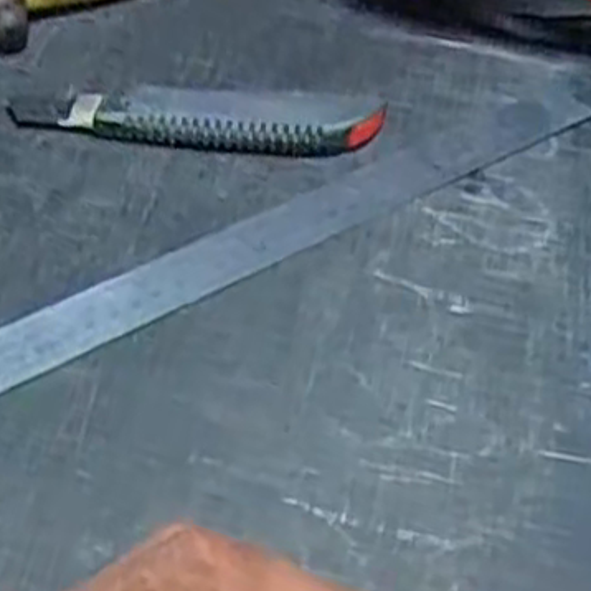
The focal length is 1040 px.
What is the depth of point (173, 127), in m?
0.462
